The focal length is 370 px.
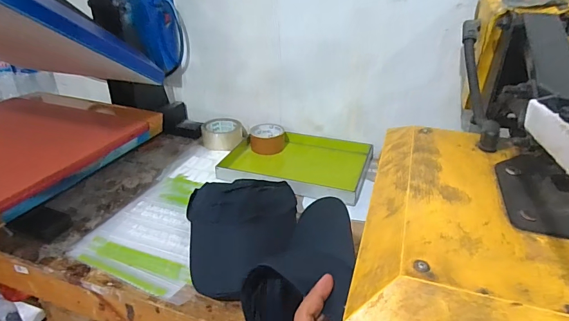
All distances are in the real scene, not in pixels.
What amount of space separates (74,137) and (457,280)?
75.0 cm

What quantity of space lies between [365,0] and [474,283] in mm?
597

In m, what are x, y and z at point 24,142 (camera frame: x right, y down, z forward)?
(-0.471, -0.033, 0.677)

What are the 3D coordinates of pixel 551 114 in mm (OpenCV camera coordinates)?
(227, -39, 317)

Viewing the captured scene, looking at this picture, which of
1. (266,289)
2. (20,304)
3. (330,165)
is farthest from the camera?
(20,304)

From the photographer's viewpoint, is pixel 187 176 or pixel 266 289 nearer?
pixel 266 289

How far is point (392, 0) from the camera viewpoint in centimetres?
71.2

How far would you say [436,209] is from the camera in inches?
14.78

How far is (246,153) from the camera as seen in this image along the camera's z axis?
886mm

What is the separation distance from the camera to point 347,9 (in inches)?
29.42

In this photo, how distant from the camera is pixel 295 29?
81.3 cm

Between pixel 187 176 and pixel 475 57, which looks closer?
pixel 475 57

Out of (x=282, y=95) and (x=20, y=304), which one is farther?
(x=20, y=304)

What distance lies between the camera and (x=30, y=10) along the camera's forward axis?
1.513 feet

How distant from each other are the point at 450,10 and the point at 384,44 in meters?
0.13

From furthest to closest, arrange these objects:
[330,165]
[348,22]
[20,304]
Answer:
[20,304]
[330,165]
[348,22]

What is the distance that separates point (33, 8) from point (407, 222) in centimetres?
50.9

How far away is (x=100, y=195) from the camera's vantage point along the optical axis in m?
0.73

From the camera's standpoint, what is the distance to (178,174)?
0.81m

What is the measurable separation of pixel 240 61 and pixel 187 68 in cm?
14.7

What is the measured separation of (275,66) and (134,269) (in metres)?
0.53

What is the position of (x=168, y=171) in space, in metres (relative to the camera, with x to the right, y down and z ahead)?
(-0.256, 0.025, 0.828)

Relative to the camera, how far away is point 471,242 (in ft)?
1.09
